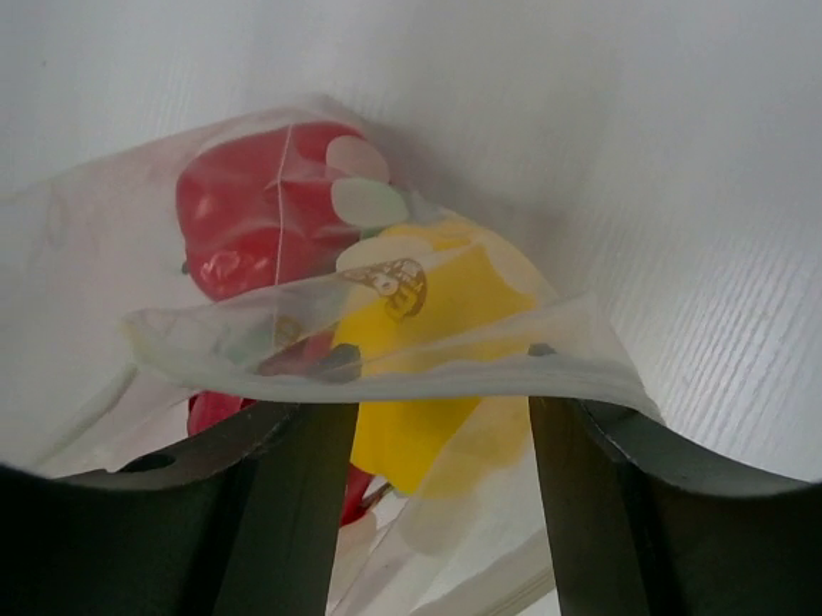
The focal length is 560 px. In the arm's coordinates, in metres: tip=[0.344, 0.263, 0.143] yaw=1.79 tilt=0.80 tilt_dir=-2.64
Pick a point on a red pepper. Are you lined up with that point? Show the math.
Red pepper: at (257, 210)
Where the gripper would land, going straight down: (516, 292)
Error right in the image ≈ -0.099 m
Error up in the image ≈ 0.038 m
Image right, in the arm's axes = (cos(yaw), sin(yaw)) = (cos(1.79), sin(1.79)) = (-0.217, 0.976)
Image up, in the arm's axes = (-sin(yaw), cos(yaw)) = (-0.976, -0.217)
Move = error right × image right + error up × image up = -0.099 × (-0.217, 0.976) + 0.038 × (-0.976, -0.217) = (-0.016, -0.105) m
New position = tip + move = (0.344, 0.263) + (-0.016, -0.105) = (0.328, 0.158) m
Distance to move = √((-0.016)² + (-0.105)²) = 0.106 m
Lined up (within 0.02 m)? 0.106 ≥ 0.02, so no
